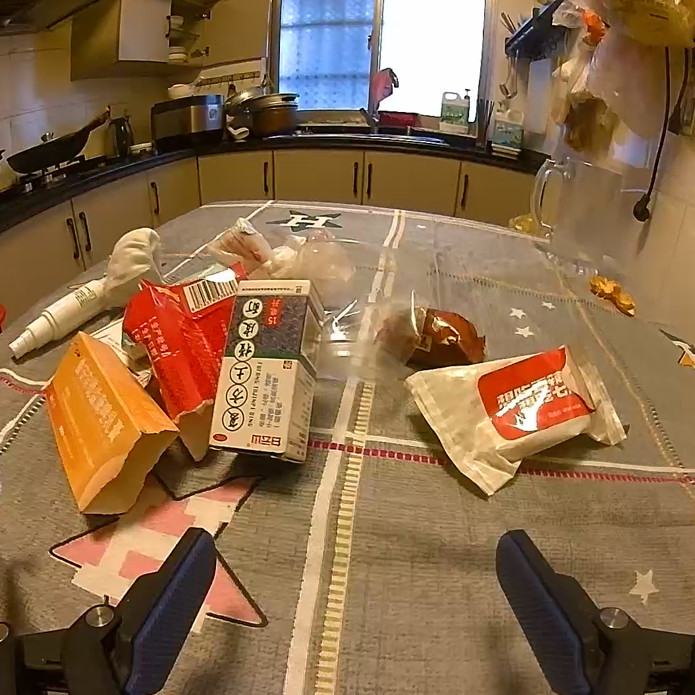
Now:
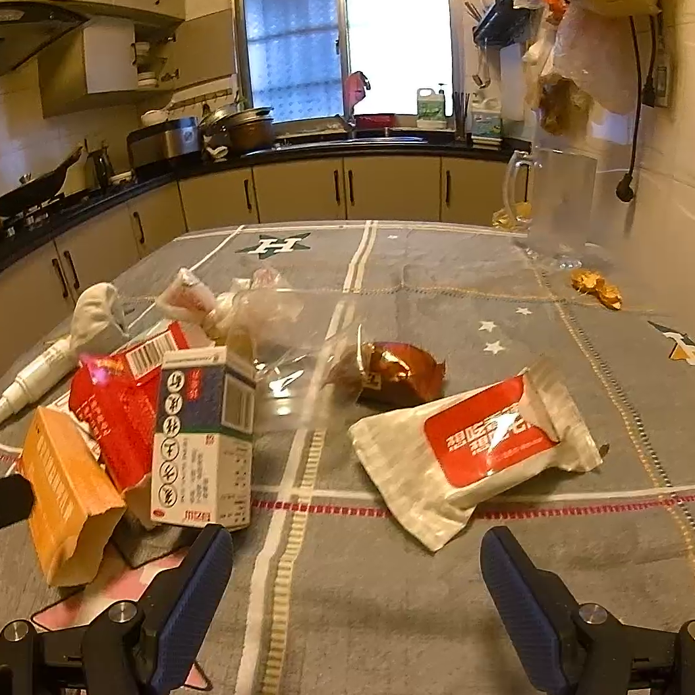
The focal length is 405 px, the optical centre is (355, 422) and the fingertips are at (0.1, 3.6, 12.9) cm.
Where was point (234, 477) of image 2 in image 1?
[302, 409]
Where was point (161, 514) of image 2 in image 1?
[222, 438]
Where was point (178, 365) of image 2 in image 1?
[256, 293]
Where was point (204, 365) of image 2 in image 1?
[285, 295]
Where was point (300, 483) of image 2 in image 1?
[354, 428]
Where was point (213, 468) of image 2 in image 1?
[288, 393]
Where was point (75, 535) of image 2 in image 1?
[123, 454]
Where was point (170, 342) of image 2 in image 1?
[233, 280]
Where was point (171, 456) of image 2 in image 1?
[241, 379]
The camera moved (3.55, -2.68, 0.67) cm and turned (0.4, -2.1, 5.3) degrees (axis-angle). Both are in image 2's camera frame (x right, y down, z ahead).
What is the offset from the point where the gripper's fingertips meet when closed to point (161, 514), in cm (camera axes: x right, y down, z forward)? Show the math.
Same point in image 1: (222, 438)
Lens distortion: too large to triangulate
Depth ≈ 15.6 cm
Right of the camera ≈ -8.3 cm
Down from the camera ≈ 3.9 cm
From the fingertips = (right, down, depth) − fingertips = (-8.3, 3.9, 15.6) − (0.1, 3.6, 12.9) = (-8.4, 0.3, 2.7) cm
Is that point where the fingertips would close? no
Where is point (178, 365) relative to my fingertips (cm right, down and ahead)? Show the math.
Same point in image 1: (256, 293)
Lens distortion: too large to triangulate
Depth ≈ 16.6 cm
Right of the camera ≈ -7.8 cm
Down from the camera ≈ -2.5 cm
From the fingertips = (right, down, depth) − fingertips = (-7.8, -2.5, 16.6) − (0.1, 3.6, 12.9) = (-7.9, -6.1, 3.7) cm
Is that point where the fingertips would close? no
